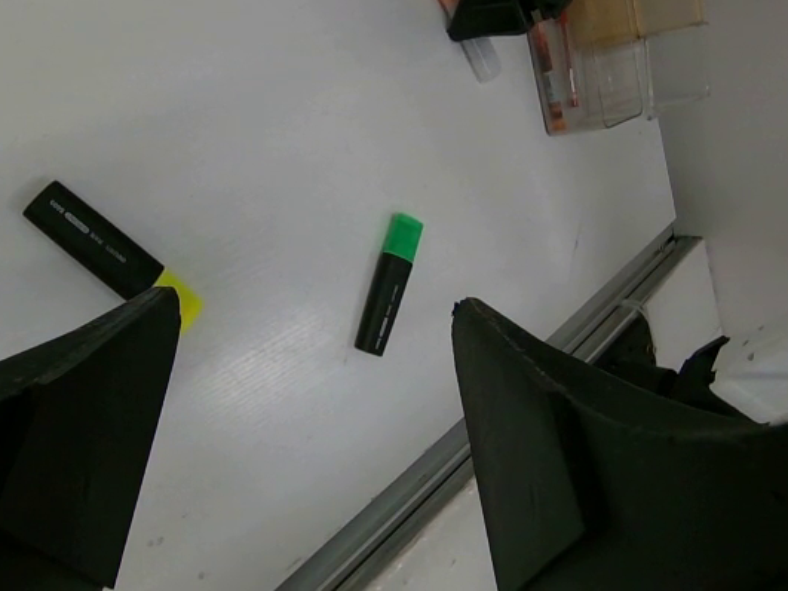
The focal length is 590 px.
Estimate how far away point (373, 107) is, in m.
0.43
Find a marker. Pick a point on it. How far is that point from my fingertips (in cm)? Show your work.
Where the fingertips would meet: at (311, 305), depth: about 14.9 cm
Marker: at (399, 248), depth: about 42.9 cm
Ahead = object depth - fingertip depth = 42.9 - 14.9 = 28.0 cm
Right of the fingertips: about 5.3 cm
Down from the fingertips: about -1.0 cm
Straight-line distance = sqrt(ahead^2 + right^2 + down^2) = sqrt(28.0^2 + 5.3^2 + (-1.0)^2) = 28.5 cm
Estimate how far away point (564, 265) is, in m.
0.59
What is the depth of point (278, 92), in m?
0.38
